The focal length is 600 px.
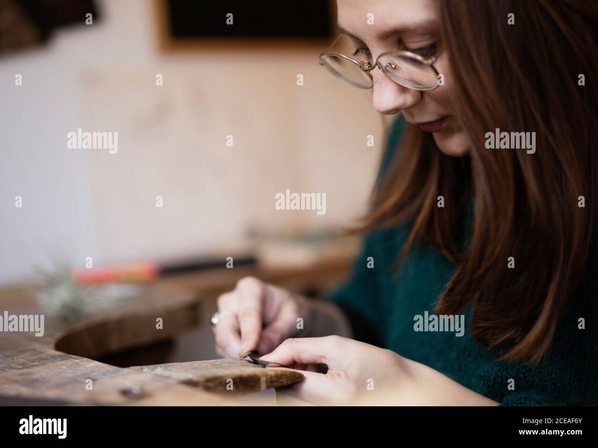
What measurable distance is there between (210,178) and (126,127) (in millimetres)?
340

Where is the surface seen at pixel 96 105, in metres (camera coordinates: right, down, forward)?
(-0.67, -0.39, 1.98)

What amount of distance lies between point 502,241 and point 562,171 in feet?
0.33

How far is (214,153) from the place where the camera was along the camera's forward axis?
215 centimetres

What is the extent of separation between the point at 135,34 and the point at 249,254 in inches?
32.8

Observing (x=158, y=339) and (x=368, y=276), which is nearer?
(x=158, y=339)

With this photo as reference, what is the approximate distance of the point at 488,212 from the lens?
0.67 meters

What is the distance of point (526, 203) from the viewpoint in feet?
2.27

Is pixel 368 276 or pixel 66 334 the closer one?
pixel 66 334

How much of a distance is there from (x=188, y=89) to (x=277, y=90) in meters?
0.36

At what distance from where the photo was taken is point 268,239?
2.23m

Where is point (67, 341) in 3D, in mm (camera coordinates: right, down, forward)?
(-311, 158, 803)

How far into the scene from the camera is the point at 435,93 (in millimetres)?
679

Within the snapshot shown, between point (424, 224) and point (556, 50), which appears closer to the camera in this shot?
point (556, 50)

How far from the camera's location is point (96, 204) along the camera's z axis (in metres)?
2.01

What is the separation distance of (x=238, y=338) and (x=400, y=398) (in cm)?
27

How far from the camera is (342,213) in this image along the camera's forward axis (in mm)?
2429

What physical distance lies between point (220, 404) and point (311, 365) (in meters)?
0.18

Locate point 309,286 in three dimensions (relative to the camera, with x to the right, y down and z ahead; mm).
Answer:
(38, 222, 2113)

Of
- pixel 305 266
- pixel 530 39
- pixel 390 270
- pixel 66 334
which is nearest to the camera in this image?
pixel 530 39

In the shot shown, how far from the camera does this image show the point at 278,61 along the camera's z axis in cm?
227

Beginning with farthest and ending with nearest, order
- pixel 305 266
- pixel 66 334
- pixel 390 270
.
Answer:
pixel 305 266, pixel 390 270, pixel 66 334

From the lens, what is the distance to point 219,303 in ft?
2.84
